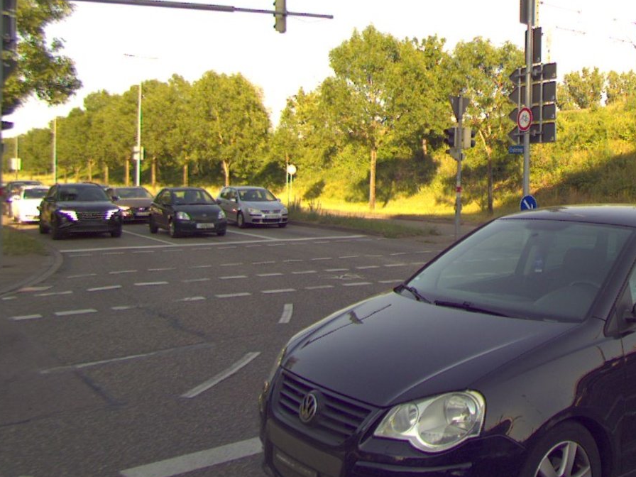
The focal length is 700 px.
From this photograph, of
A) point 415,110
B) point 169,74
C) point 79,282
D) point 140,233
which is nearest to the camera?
point 79,282

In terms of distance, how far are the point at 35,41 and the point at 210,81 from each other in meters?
37.0

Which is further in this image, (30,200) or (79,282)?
(30,200)

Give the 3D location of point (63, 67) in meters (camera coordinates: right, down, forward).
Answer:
(-7.65, -5.09, 22.98)

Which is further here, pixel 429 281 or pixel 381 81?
pixel 381 81

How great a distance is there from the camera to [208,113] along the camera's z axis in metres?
64.9

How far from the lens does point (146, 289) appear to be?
1124 cm

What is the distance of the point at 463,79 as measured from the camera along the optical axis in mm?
30484

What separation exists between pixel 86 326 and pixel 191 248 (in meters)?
9.72

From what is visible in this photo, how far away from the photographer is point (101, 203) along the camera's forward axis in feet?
74.0

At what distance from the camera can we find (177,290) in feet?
36.5

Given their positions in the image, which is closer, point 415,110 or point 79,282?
point 79,282

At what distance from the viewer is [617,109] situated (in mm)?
41102

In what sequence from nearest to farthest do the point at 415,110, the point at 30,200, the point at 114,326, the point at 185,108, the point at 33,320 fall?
the point at 114,326 → the point at 33,320 → the point at 30,200 → the point at 415,110 → the point at 185,108

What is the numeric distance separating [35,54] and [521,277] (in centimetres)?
2134

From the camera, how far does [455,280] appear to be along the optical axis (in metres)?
4.34

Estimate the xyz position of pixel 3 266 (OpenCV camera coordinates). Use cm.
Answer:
(-594, 49, 1488)

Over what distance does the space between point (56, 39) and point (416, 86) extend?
20.3 meters

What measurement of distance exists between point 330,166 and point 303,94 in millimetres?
11338

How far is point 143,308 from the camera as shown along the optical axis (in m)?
9.73

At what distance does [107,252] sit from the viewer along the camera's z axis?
57.8 feet

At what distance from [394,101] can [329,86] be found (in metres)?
3.94

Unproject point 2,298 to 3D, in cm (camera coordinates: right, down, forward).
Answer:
(-447, 81, 1117)
